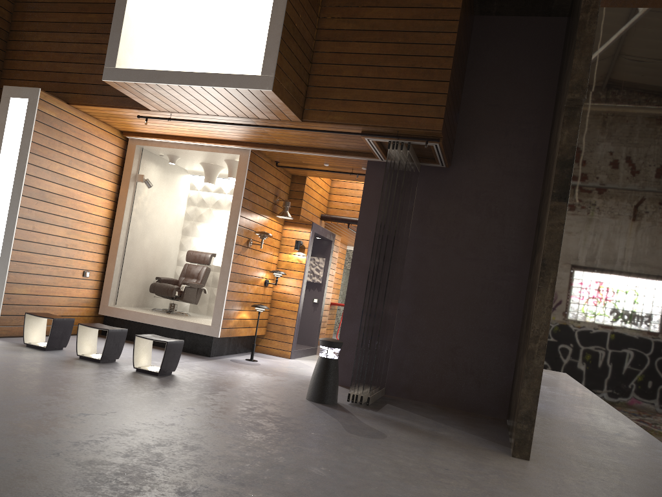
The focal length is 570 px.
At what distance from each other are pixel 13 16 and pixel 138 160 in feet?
7.96

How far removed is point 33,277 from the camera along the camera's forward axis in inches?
288

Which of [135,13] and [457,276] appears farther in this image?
[457,276]

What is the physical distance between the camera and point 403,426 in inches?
222

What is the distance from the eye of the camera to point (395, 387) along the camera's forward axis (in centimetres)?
743

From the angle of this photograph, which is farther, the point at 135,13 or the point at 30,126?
the point at 30,126

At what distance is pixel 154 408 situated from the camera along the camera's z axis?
476cm

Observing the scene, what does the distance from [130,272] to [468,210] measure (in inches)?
205

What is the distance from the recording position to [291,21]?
589cm

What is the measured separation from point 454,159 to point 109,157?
16.1ft

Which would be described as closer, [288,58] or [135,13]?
[288,58]

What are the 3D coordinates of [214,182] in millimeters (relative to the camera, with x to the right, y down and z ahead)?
(-1880, -1527, 9275)

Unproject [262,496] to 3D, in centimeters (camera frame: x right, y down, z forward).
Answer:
(-39, 122, 320)

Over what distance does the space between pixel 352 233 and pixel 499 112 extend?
5328 millimetres

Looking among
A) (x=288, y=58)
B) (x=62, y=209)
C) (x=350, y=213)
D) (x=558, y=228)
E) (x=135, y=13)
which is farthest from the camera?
(x=350, y=213)

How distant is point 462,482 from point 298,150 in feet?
16.4

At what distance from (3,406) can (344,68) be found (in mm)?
4733

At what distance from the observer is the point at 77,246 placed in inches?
315

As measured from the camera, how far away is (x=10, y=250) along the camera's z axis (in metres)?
6.92

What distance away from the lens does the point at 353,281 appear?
7.68 metres

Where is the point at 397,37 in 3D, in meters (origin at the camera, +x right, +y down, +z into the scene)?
(0.73, -2.64, 6.30)

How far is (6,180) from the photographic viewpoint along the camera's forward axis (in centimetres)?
703

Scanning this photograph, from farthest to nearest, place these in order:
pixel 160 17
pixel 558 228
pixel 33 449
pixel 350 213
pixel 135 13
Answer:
1. pixel 350 213
2. pixel 160 17
3. pixel 135 13
4. pixel 558 228
5. pixel 33 449
